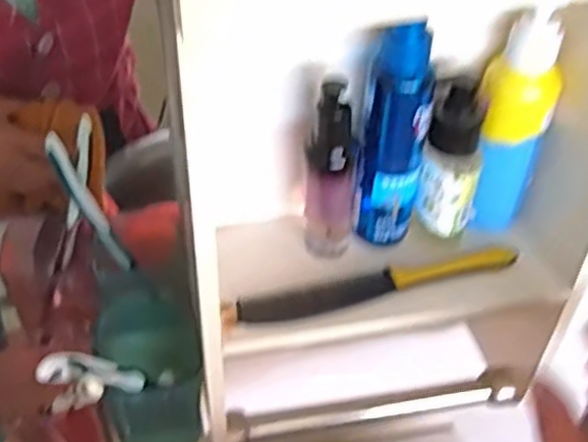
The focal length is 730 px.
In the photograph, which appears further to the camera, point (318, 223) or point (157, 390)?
point (157, 390)

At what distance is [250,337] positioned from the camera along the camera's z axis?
0.427m

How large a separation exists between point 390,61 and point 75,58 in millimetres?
483

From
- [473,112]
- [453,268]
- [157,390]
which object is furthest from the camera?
[157,390]

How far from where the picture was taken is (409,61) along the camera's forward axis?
0.387 meters

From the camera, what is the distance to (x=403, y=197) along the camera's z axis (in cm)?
45.5

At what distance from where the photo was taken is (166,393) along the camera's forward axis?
0.525 meters

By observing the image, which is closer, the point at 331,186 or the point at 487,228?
the point at 331,186

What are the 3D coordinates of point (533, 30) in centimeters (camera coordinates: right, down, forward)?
(13.0, -10.4, 40.4)

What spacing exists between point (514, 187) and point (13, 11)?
49.9 cm

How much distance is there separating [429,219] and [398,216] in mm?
20

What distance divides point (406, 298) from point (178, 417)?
0.636 ft

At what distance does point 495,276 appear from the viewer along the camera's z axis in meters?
0.466

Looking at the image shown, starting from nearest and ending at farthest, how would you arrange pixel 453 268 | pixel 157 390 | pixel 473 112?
pixel 473 112
pixel 453 268
pixel 157 390

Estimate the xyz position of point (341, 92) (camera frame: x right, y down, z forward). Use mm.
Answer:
(25, -68, 387)

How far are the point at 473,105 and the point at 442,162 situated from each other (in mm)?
42

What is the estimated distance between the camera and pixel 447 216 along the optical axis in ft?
1.492

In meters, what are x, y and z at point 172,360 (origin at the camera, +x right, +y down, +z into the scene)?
(-0.088, 0.101, 0.529)

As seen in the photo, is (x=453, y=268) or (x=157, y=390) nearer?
(x=453, y=268)

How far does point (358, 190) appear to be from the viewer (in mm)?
446

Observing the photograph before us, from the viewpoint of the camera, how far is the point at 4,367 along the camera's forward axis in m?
0.508

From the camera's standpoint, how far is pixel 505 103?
0.427 metres

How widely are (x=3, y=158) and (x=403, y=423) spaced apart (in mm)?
480
